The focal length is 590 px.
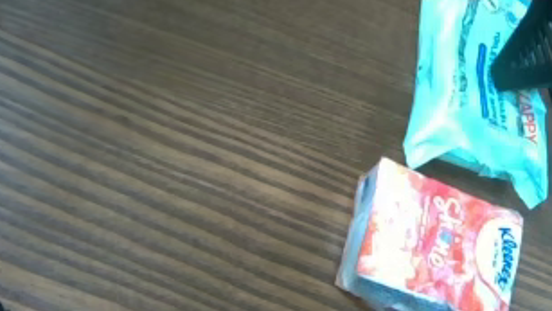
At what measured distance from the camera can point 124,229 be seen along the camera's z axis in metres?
0.24

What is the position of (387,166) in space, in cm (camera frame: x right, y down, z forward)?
(4.8, 0.4, 24.5)

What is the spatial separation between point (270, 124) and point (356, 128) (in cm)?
4.3

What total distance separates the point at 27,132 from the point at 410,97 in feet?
0.58

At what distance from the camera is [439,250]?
235mm

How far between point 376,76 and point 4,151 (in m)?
0.17

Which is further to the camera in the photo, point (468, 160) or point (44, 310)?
point (468, 160)

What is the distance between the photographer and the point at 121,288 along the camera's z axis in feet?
0.75

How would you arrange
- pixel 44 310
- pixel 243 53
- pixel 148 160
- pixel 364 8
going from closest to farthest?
pixel 44 310 < pixel 148 160 < pixel 243 53 < pixel 364 8

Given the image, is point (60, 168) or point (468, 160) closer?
point (60, 168)

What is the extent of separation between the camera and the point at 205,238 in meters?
0.24

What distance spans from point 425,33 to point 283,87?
86 mm

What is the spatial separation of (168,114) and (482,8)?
6.79 inches

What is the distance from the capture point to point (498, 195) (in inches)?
11.39

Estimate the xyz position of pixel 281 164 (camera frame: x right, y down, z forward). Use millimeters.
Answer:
(3, 4, 263)

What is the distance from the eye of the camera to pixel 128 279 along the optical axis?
0.23 meters

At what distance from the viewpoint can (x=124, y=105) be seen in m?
0.25

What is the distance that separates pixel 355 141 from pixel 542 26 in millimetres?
102

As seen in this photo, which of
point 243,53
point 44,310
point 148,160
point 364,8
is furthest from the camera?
point 364,8

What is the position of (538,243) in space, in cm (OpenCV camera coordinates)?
(13.4, 4.5, 28.6)

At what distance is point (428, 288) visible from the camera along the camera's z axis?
230 mm

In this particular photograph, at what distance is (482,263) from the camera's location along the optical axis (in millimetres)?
237

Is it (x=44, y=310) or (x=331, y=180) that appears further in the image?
(x=331, y=180)
